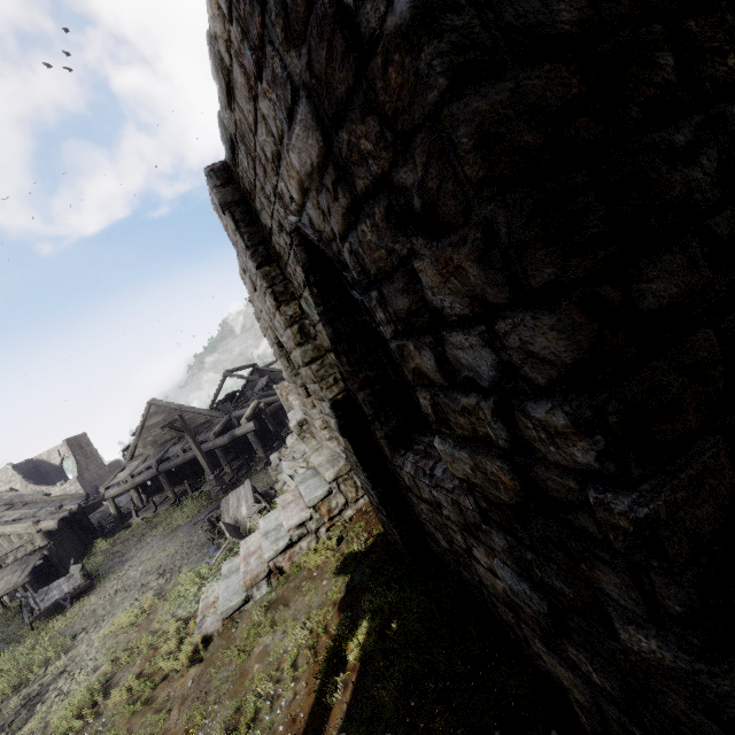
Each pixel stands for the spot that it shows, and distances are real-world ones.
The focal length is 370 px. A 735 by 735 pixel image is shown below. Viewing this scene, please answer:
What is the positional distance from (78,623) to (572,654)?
1682cm

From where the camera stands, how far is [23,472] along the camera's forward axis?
1511 inches

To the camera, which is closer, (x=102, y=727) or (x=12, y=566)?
(x=102, y=727)

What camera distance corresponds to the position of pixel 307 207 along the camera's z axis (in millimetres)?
3480

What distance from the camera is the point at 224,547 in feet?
39.2

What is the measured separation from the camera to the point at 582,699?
2316mm

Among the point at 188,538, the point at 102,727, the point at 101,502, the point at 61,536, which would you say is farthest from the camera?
the point at 101,502

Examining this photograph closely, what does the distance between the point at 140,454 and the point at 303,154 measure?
95.1 feet

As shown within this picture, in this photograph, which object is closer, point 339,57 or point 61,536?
point 339,57

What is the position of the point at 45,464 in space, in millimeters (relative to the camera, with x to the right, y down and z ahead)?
(-35747, 10769, 40781)

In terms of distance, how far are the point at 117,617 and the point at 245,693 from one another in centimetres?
774

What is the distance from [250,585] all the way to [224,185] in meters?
8.70

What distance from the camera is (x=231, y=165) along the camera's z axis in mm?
5426

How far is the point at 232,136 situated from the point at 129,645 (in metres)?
12.2

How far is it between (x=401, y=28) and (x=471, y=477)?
201 centimetres

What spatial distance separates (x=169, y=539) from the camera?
54.9ft

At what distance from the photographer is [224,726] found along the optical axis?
6262 mm

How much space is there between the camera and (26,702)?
30.7 ft

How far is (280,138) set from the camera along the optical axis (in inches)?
127

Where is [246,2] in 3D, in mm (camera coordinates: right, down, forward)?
(-595, -1790, 1804)

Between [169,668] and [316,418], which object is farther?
[316,418]

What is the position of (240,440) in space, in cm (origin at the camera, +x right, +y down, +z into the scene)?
(-815, 468, 2359)

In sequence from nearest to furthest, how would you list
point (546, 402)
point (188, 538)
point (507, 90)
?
1. point (507, 90)
2. point (546, 402)
3. point (188, 538)
